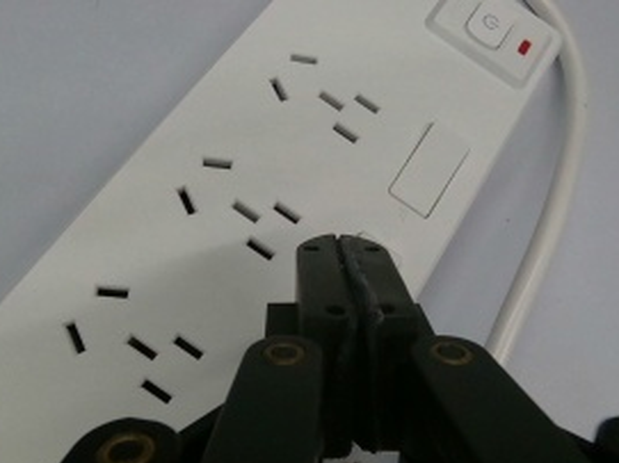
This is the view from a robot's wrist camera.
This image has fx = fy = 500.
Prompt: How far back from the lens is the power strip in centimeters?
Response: Approx. 14.4 cm.

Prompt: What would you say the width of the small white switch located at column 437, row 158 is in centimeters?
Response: Approx. 1.4 cm.

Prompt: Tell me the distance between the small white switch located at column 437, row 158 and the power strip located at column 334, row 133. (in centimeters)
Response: Approx. 3.2 cm.

